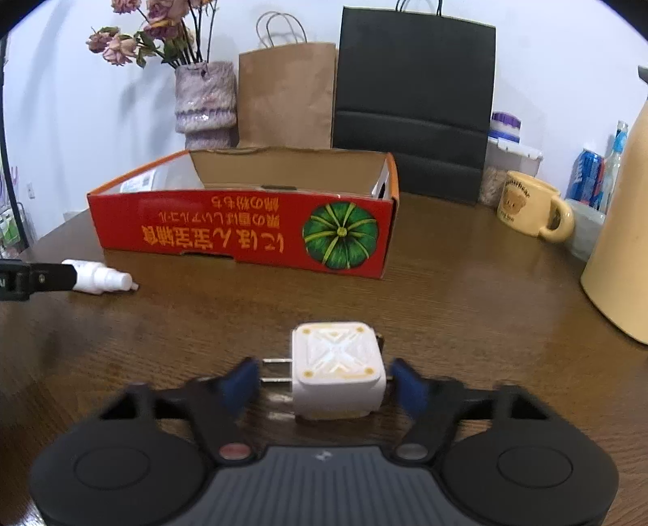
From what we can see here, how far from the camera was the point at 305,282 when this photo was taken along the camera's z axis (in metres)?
0.244

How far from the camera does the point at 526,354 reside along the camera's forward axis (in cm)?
18.2

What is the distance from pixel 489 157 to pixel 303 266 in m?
0.387

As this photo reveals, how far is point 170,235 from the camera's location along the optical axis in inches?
10.15

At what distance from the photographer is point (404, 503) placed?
41mm

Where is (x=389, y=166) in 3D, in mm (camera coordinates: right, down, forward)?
(76, -151, 333)

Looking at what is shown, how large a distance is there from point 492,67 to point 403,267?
37.7cm

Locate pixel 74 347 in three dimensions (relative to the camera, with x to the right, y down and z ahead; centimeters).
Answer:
(-18.9, 4.2, 16.4)

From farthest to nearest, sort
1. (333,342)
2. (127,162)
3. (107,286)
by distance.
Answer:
(127,162) > (107,286) > (333,342)

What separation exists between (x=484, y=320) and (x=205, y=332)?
0.208 m

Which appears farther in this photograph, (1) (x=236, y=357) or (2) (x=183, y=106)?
(2) (x=183, y=106)

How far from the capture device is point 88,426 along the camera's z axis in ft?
0.168

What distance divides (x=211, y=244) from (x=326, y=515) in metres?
0.254

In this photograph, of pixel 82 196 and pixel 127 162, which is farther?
pixel 82 196

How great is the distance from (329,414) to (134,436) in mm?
101

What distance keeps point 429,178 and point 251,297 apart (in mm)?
370

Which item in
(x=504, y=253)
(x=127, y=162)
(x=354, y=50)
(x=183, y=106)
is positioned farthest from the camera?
(x=127, y=162)

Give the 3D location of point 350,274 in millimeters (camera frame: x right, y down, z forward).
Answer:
(21, -14, 252)

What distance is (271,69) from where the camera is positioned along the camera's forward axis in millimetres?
453

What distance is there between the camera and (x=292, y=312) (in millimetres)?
214

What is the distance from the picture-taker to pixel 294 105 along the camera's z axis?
0.474 metres

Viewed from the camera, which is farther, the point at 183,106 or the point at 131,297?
the point at 183,106

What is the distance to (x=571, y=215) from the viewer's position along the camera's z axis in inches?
11.94
